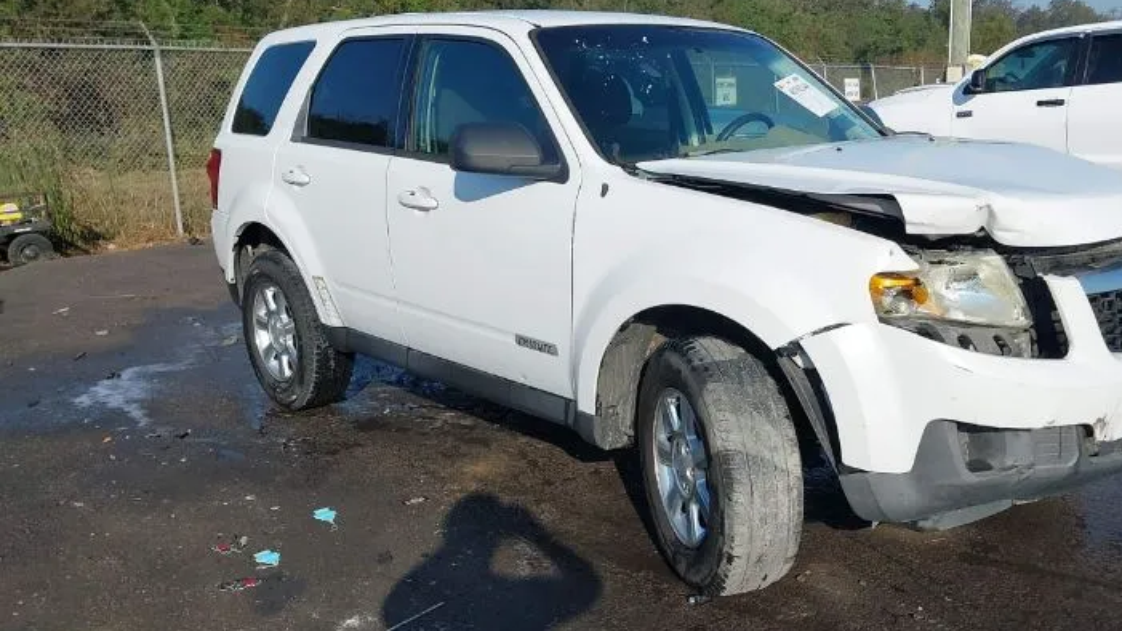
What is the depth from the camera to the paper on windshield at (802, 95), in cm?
504.7
